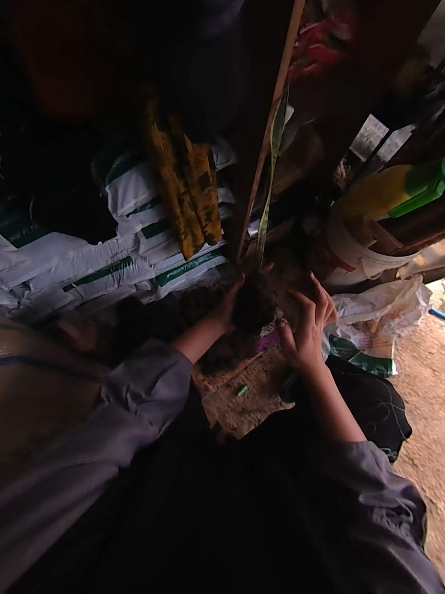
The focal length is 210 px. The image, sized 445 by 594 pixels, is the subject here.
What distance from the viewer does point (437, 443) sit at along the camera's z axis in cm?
80.6

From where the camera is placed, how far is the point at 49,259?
43.6 cm

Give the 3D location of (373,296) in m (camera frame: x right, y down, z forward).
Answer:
(0.574, -0.001, 0.780)

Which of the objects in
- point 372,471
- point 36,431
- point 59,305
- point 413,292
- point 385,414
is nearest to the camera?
point 372,471

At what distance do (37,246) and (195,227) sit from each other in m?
0.355

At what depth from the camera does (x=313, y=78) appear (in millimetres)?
536

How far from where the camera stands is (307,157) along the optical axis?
2.272 ft

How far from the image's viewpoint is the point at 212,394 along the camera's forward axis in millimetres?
804

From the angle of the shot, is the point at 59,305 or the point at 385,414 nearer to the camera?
the point at 385,414

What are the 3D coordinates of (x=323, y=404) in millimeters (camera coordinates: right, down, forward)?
(165, 175, 335)

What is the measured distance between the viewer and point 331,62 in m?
0.504

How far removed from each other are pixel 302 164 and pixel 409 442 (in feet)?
3.735

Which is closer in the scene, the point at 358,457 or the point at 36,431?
the point at 358,457

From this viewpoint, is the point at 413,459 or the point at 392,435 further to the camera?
the point at 413,459

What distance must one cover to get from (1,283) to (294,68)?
86.3 centimetres

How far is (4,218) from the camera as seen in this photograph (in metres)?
0.427

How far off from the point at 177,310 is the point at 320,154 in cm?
77.0

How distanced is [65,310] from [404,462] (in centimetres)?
133.0

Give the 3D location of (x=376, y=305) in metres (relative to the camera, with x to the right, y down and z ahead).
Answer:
(0.582, 0.033, 0.774)

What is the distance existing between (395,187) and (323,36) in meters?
0.391

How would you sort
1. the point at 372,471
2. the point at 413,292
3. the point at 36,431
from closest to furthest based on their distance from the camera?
the point at 372,471 → the point at 36,431 → the point at 413,292

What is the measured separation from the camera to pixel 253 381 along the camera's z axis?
2.708ft

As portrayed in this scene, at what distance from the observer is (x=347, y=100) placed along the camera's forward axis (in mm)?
553
